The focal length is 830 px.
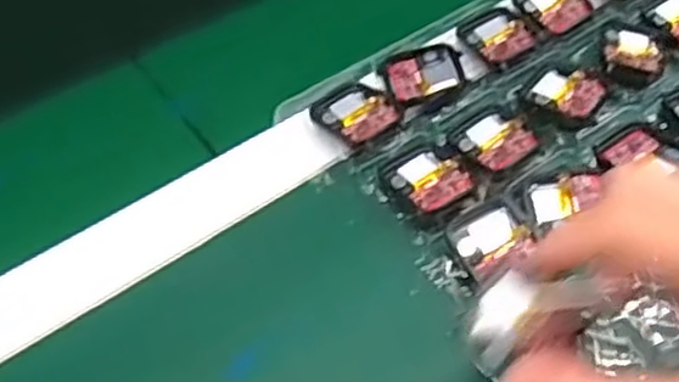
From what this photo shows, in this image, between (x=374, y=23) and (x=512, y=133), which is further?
(x=374, y=23)

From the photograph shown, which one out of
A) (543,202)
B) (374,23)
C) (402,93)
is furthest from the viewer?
(374,23)

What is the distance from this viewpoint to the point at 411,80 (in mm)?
449

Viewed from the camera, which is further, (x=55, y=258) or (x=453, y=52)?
(x=453, y=52)

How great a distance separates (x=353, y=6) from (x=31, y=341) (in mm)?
1304

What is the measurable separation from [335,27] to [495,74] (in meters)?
1.212

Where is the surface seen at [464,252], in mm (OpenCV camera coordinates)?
(57, 28, 378)

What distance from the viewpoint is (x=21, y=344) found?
15.50 inches

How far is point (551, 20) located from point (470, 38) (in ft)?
0.166

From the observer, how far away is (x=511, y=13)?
0.476m

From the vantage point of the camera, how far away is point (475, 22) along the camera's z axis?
476mm

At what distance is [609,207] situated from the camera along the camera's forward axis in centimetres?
28.3

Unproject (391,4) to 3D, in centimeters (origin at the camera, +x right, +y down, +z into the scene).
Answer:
(10.1, -36.5, 161.0)

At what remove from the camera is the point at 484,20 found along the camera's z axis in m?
0.476

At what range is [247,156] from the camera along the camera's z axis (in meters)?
0.430

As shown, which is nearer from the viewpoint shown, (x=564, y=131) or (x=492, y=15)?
(x=564, y=131)

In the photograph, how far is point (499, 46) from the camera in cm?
45.8

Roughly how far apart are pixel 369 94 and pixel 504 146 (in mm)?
79

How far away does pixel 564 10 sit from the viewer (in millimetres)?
476

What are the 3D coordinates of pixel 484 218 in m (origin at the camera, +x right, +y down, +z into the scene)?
(0.068, 0.013, 0.384)

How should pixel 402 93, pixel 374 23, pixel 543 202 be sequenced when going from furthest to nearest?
pixel 374 23, pixel 402 93, pixel 543 202

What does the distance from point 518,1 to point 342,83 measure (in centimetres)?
12.2
